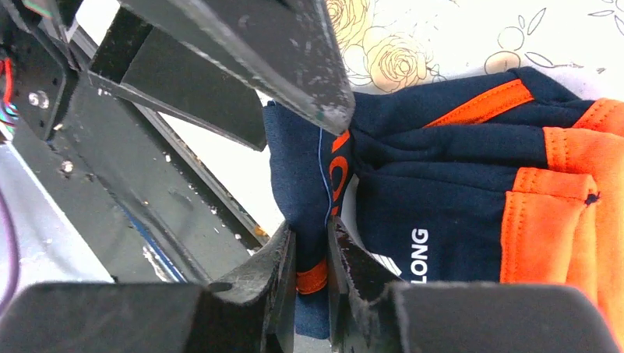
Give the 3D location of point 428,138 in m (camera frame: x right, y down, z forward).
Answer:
(0.045, -0.015, 0.128)

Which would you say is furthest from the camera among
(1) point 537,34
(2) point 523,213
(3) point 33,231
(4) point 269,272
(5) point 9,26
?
(3) point 33,231

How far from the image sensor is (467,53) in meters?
0.140

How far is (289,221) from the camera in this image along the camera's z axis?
12.8 centimetres

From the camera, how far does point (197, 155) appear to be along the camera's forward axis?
212 millimetres

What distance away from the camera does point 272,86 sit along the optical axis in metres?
0.089

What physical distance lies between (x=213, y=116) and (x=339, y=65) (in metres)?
0.072

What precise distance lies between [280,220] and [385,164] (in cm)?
7.7

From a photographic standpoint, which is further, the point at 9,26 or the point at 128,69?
the point at 9,26

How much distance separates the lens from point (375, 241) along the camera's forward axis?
0.456ft

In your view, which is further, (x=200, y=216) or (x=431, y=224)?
(x=200, y=216)

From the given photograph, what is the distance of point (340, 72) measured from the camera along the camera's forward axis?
0.334ft

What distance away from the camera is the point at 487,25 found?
5.33 inches

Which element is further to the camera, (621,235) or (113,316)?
(621,235)

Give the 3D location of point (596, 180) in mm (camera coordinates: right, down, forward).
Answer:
(86, 1, 100)

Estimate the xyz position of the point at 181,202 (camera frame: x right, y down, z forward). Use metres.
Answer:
(-0.087, 0.017, 0.224)

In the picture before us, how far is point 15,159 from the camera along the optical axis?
31.0cm

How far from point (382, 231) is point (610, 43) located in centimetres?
10.6

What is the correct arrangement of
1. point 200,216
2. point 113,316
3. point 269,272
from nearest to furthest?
point 113,316, point 269,272, point 200,216

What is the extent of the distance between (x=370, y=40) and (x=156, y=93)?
0.319 feet

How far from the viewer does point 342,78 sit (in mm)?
102

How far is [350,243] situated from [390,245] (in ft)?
0.109

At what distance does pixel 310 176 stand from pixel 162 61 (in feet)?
0.261
